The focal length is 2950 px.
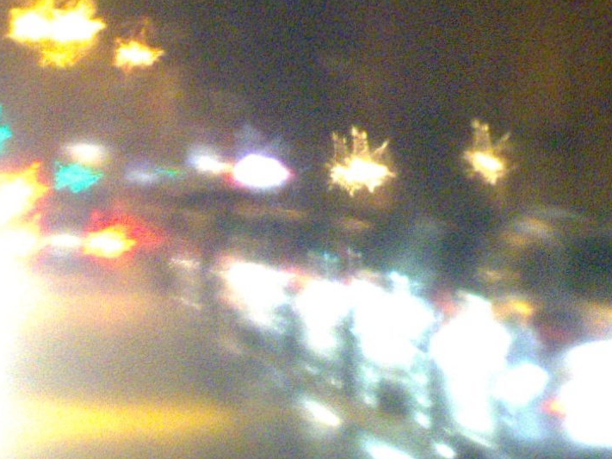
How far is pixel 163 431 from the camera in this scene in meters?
20.0

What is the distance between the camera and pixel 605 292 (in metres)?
13.7

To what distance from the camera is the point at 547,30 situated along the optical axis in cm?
7611

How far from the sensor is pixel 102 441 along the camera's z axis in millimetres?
19303

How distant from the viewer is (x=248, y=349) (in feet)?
98.3

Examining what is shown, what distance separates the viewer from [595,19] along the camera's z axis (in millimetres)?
64374
